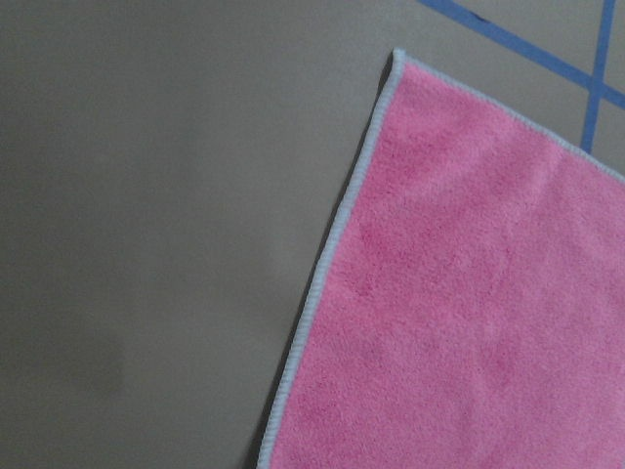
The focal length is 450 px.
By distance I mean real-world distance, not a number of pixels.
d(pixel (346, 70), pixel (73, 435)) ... 20.9cm
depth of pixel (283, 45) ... 22.0cm
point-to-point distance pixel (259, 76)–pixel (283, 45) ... 2.1cm
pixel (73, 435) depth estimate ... 18.9cm
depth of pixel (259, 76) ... 21.5cm
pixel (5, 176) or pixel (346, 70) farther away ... pixel (346, 70)
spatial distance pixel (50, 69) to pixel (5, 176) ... 4.7cm
